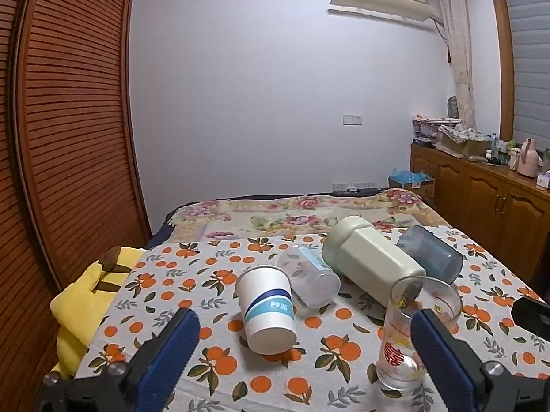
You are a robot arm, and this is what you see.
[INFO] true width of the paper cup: 0.055 m
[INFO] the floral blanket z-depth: 1.237 m
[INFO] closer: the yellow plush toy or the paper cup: the paper cup
